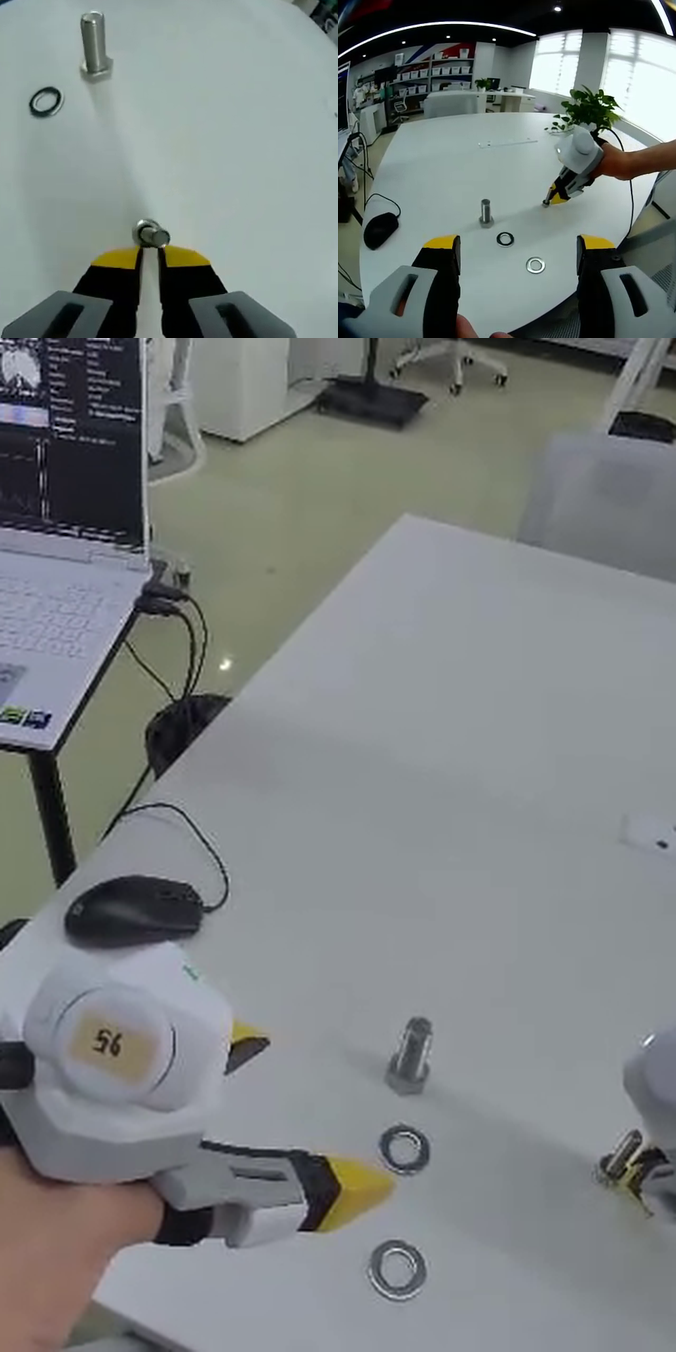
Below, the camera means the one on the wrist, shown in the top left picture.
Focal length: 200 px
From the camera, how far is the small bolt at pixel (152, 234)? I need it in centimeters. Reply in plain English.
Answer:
Looking through the camera, the small bolt at pixel (152, 234) is about 12.6 cm away.
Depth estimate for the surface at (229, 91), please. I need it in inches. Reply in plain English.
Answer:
From the lens, the surface at (229, 91) is about 7.8 in away.
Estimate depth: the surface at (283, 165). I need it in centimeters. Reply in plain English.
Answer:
The surface at (283, 165) has a depth from the camera of 18.5 cm.
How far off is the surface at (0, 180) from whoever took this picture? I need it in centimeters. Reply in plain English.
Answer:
The depth of the surface at (0, 180) is 12.1 cm.
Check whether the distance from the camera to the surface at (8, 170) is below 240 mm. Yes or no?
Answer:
yes
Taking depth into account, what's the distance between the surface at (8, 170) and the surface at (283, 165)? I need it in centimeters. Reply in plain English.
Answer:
The distance from the surface at (8, 170) to the surface at (283, 165) is 26.0 cm.
